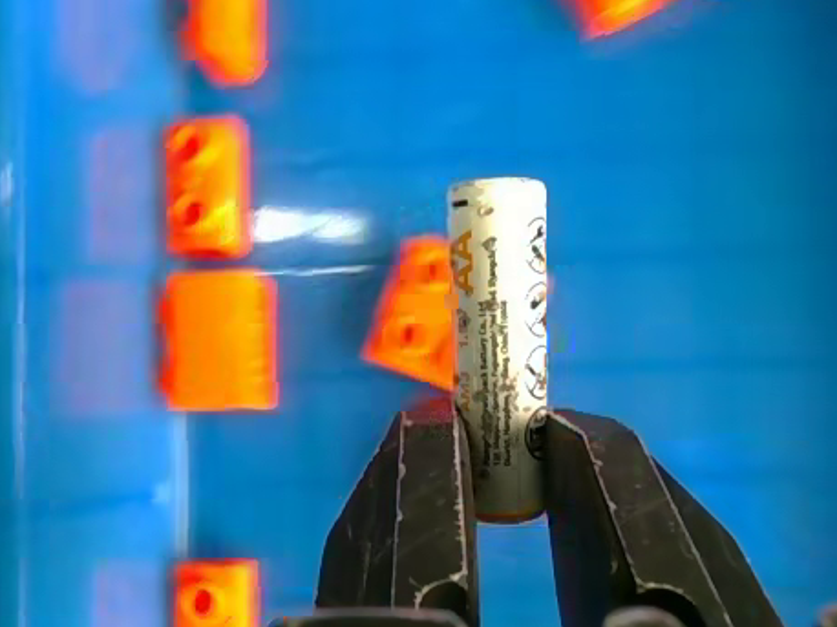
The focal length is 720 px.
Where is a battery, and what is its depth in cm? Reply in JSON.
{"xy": [497, 218], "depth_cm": 10.5}
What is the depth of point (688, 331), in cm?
15.8
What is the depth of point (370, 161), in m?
0.161
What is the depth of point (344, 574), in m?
0.068
